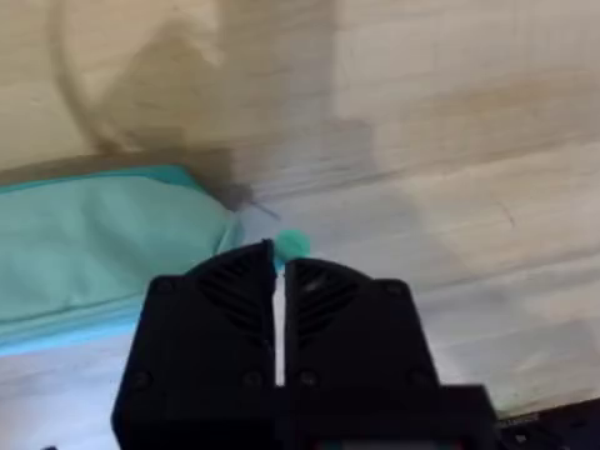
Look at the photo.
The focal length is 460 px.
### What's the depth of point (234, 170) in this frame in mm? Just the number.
266

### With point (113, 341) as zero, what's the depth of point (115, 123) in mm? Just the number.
-61

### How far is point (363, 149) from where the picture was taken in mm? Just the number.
276

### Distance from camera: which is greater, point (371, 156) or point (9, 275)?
point (371, 156)

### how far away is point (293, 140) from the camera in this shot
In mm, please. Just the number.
265

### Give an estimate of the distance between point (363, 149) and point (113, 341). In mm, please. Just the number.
207

